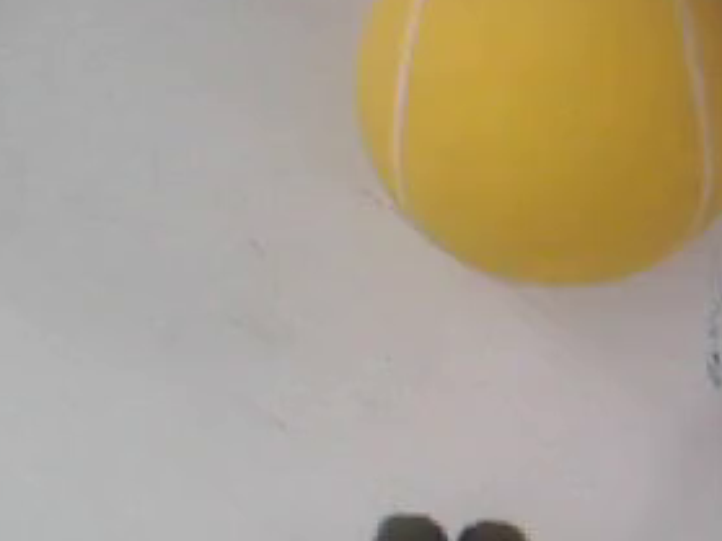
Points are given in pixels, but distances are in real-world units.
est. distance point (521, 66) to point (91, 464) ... 4 inches.
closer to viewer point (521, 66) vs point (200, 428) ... Point (521, 66).
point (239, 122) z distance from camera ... 8 inches.
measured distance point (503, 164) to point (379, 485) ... 3 inches.
